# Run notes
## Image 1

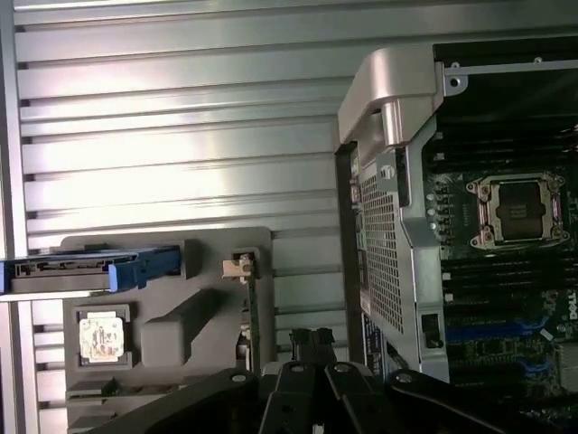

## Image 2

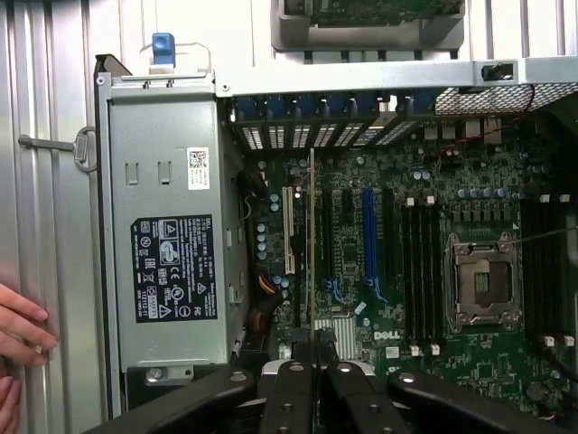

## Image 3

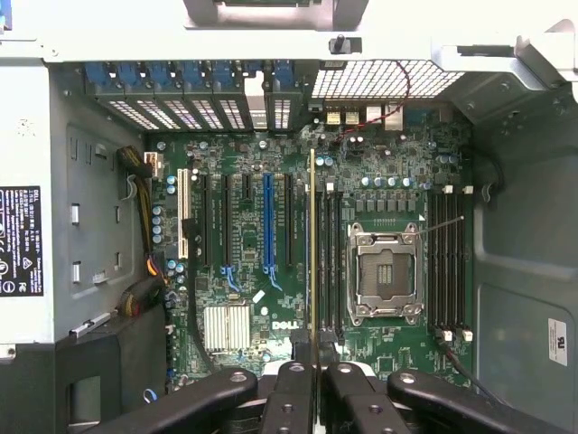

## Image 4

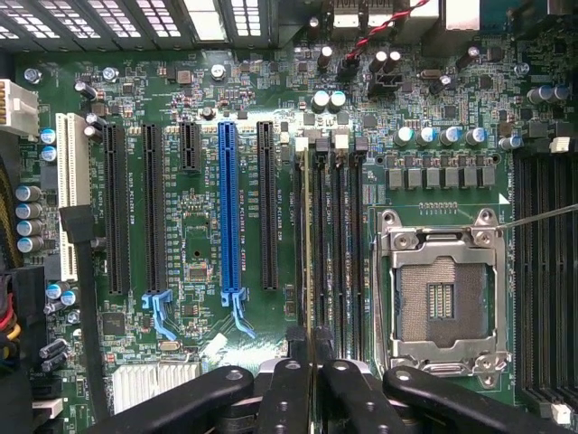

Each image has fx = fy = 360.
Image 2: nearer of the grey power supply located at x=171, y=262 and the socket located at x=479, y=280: grey power supply
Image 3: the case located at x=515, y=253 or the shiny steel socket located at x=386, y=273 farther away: shiny steel socket
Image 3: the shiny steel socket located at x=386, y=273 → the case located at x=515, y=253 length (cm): 11.3
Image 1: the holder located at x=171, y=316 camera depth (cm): 23.9
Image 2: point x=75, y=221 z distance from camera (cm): 37.4
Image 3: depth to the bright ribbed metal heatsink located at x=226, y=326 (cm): 34.8
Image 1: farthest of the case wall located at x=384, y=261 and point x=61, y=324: point x=61, y=324
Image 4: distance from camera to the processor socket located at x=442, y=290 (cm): 19.8
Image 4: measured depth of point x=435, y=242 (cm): 19.6
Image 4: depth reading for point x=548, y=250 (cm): 20.1
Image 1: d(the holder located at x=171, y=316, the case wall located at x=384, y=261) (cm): 15.5
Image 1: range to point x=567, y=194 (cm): 35.7
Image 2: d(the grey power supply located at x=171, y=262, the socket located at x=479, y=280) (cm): 30.5
